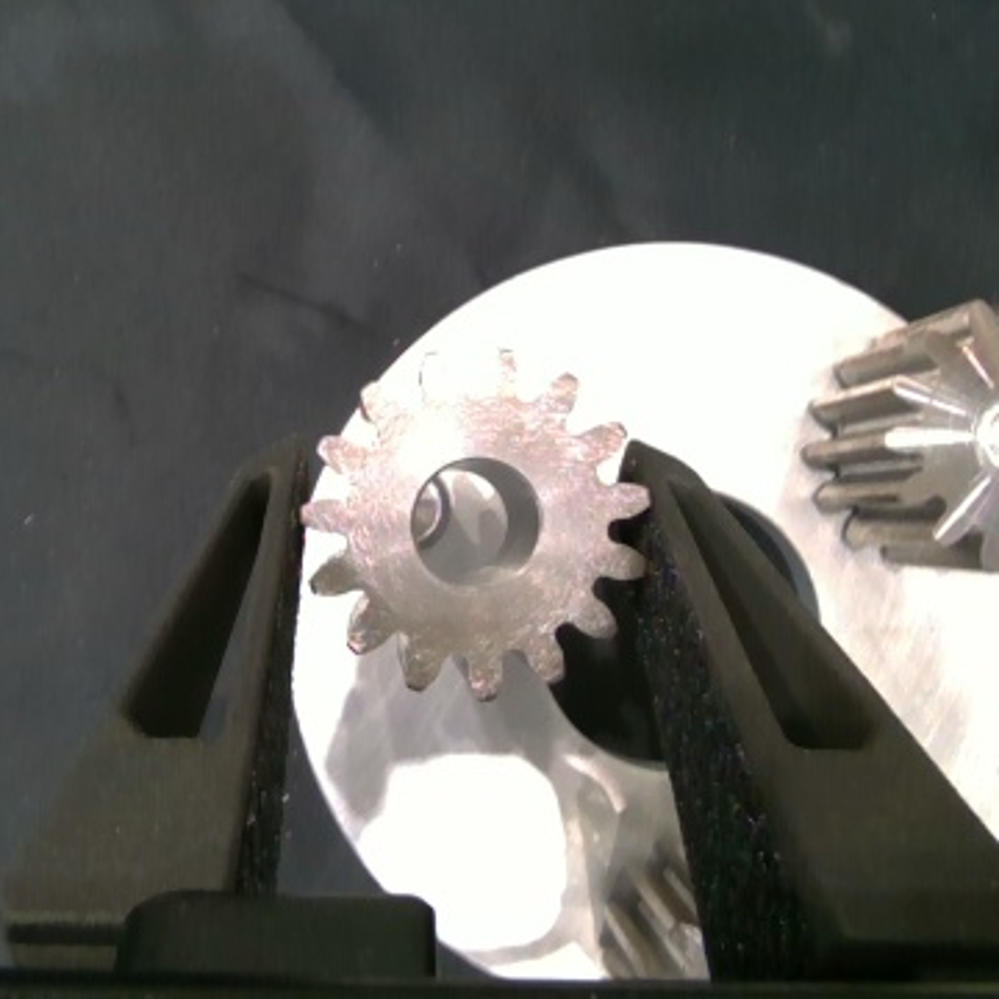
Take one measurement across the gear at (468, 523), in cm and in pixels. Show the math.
Real size ≈ 3.6 cm
Opposite edges: (303, 510), (605, 535)
Apparent size = √((605 - 303)² + (535 - 510)²) = 303 px
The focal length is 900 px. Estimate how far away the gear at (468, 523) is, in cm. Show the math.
Depth = focal length × real size / apparent size = 900 × 3.6 / 303 = 10.7 cm
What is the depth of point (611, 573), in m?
0.108
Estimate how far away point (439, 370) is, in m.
0.106
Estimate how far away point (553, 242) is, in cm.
16.6
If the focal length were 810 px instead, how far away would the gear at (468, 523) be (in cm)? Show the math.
Depth = focal length × real size / apparent size = 810 × 3.6 / 303 = 9.6 cm
